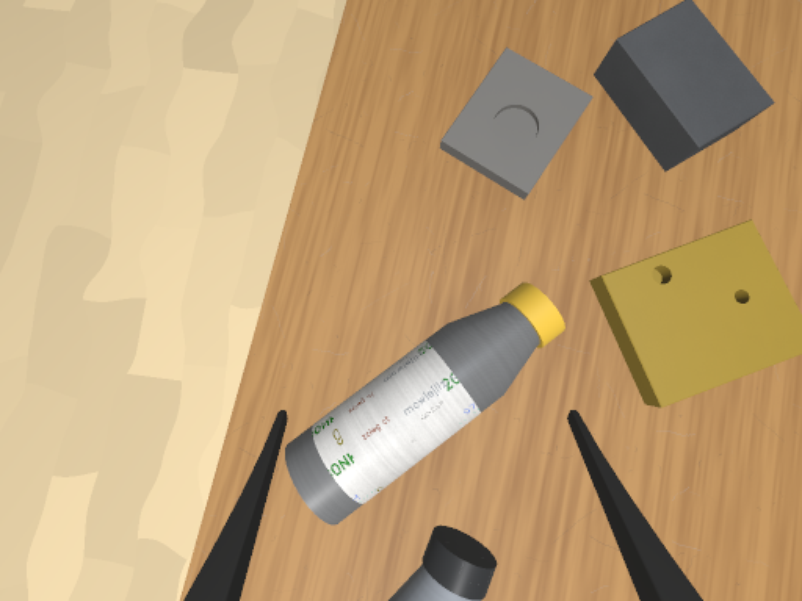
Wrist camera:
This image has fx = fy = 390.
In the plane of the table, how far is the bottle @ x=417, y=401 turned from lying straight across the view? 37 degrees
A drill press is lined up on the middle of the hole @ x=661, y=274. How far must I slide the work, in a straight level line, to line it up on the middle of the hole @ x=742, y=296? 4.0 cm
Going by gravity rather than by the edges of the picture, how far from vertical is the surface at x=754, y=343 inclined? 90 degrees
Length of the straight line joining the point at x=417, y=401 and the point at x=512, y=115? 16.6 cm
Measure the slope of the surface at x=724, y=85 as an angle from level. 0 degrees
